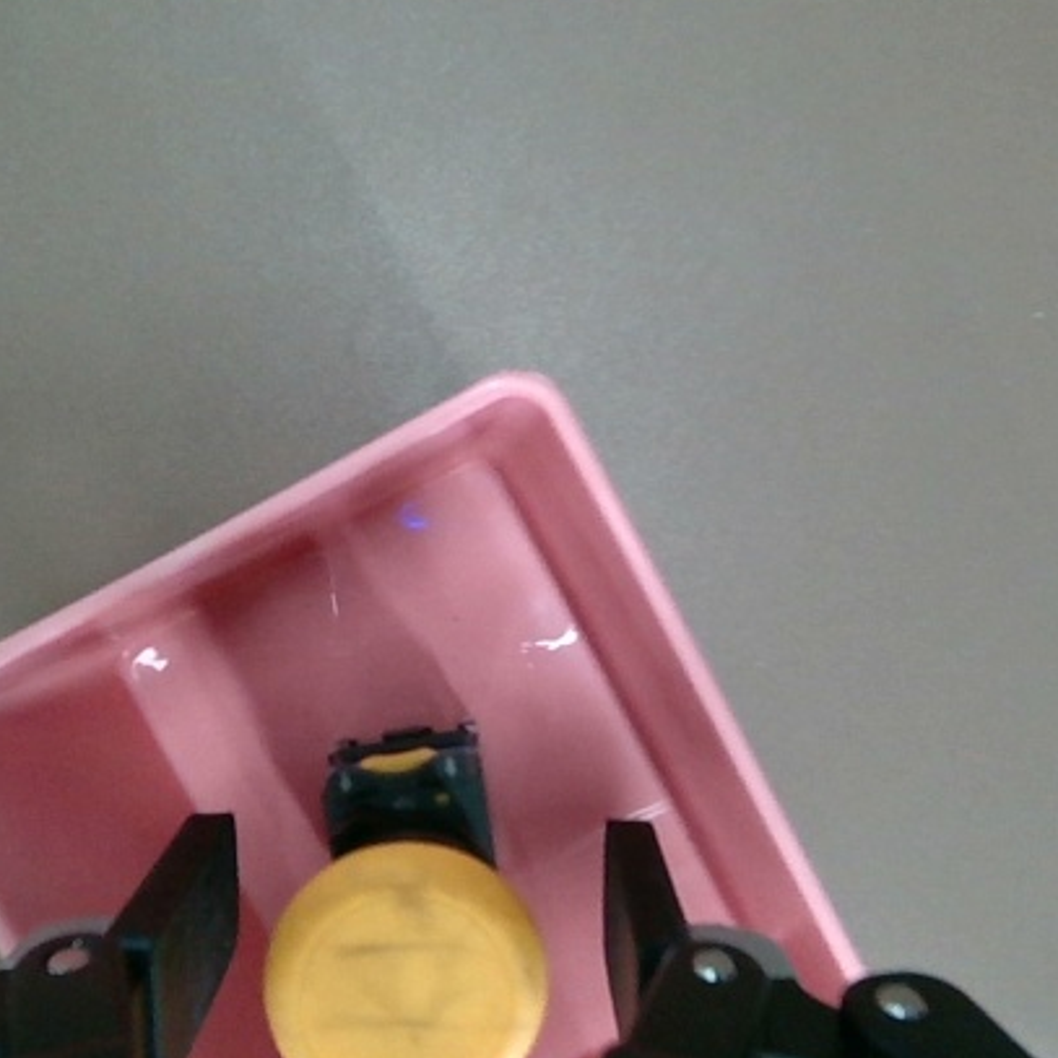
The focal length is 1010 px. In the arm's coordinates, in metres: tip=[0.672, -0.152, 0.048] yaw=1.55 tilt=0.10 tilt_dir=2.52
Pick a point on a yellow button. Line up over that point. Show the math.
Yellow button: at (409, 983)
Spot straight below the gripper: (426, 871)
Offset right in the image ≈ -0.002 m
Offset up in the image ≈ -0.005 m
Image right, in the arm's axes = (cos(yaw), sin(yaw)) = (cos(1.55), sin(1.55)) = (0.021, 1.000)
Image up, in the arm's axes = (-sin(yaw), cos(yaw)) = (-1.000, 0.021)
Move = offset right × image right + offset up × image up = -0.002 × (0.021, 1.000) + (-0.005) × (-1.000, 0.021) = (0.005, -0.002) m
Goal = tip + move = (0.672, -0.152) + (0.005, -0.002) = (0.677, -0.154) m
Distance to move = √(0.005² + (-0.002)²) = 0.005 m
Lined up to begin with (within 0.02 m)? 0.005 < 0.02, so yes
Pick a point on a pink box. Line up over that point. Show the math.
Pink box: at (453, 573)
Spot straight below the gripper: (426, 871)
Offset right in the image ≈ 0.006 m
Offset up in the image ≈ 0.044 m
Image right, in the arm's axes = (cos(yaw), sin(yaw)) = (cos(1.55), sin(1.55)) = (0.021, 1.000)
Image up, in the arm's axes = (-sin(yaw), cos(yaw)) = (-1.000, 0.021)
Move = offset right × image right + offset up × image up = 0.006 × (0.021, 1.000) + 0.044 × (-1.000, 0.021) = (-0.044, 0.007) m
Goal = tip + move = (0.672, -0.152) + (-0.044, 0.007) = (0.628, -0.145) m
Distance to move = √((-0.044)² + 0.007²) = 0.045 m
Lined up to begin with (within 0.02 m)? 0.045 ≥ 0.02, so no
